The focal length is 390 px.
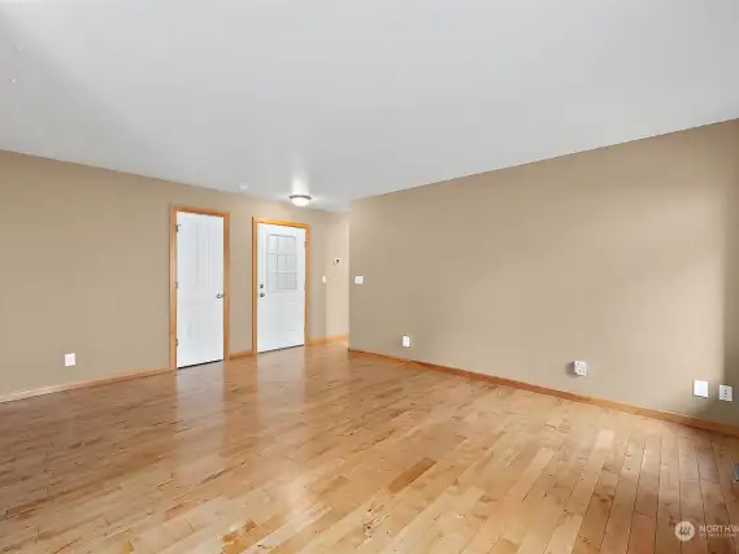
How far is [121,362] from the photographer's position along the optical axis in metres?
4.27

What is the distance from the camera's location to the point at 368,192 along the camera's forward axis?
5.36m

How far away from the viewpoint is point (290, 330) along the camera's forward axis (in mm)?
6157

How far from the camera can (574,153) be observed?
148 inches

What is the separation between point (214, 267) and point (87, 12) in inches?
147

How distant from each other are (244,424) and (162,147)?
2.53m

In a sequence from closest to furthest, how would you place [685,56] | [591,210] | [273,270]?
1. [685,56]
2. [591,210]
3. [273,270]

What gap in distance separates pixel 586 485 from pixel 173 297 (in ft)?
14.7

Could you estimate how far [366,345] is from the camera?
5682mm

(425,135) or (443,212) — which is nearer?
(425,135)

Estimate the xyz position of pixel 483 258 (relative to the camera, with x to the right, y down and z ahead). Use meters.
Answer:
(1.28, -0.21, 4.44)

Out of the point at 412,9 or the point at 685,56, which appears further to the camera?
the point at 685,56

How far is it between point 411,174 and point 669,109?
92.1 inches

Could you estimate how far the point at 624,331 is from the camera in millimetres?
3516

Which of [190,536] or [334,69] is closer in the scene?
[190,536]

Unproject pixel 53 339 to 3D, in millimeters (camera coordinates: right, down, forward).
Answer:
(-3177, 625, 3795)

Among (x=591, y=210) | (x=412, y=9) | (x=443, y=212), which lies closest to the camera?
(x=412, y=9)

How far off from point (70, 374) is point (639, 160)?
19.0 feet

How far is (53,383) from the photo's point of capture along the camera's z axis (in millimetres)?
3799

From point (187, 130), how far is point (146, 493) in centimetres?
255

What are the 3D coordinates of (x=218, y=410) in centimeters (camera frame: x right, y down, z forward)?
(-132, 117, 335)

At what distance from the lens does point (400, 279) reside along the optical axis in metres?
5.26

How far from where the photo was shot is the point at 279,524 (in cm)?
185
